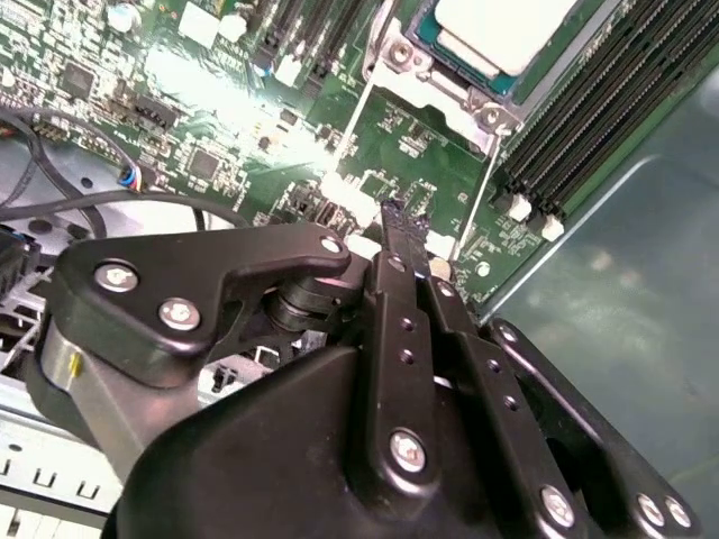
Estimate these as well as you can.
What is the distance between the camera and the seated cpu seen at x=494, y=29, in cm? No need to be exact. Tell me briefly. -> 17 cm.
Give the depth of the spot at x=578, y=144 relative to the camera. (Unit: cm) No need to be exact. Tell me briefly. -> 20 cm or so.
depth of the spot at x=626, y=445
(Unit: cm) No need to be exact. Answer in a sentence. -> It's about 9 cm away.
